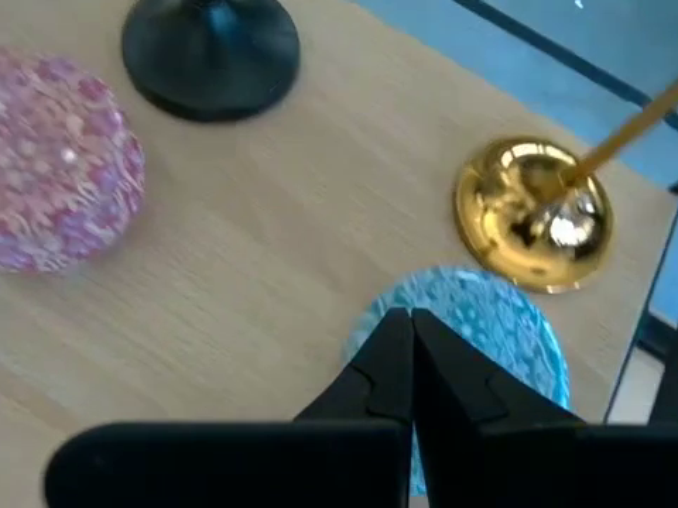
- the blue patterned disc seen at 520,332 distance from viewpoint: 12.9 centimeters
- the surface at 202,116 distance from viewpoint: 17.7 centimeters
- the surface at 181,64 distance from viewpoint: 17.2 centimeters
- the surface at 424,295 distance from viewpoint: 13.5 centimeters
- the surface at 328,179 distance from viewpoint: 17.9 centimeters
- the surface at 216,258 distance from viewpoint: 16.4 centimeters
